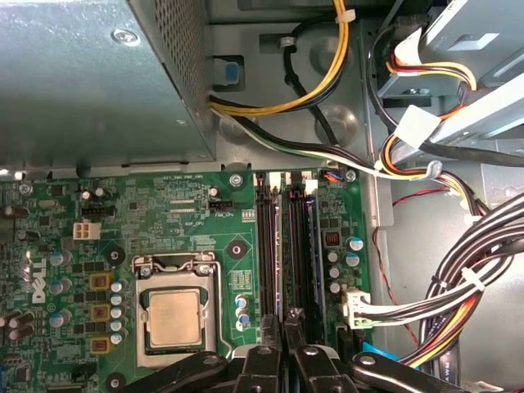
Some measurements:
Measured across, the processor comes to three centimetres.
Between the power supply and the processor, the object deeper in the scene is the processor.
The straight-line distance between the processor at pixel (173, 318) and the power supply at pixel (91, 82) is fourteen centimetres.
